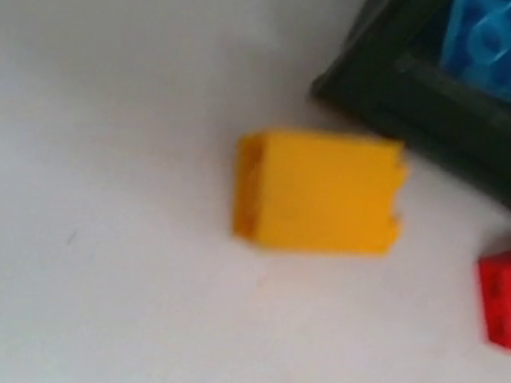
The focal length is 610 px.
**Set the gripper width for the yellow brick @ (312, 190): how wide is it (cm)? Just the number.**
3.1

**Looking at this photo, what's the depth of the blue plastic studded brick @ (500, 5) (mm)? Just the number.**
182

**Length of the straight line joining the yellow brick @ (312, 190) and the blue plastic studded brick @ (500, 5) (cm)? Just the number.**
8.3

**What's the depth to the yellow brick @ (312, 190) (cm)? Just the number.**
16.1

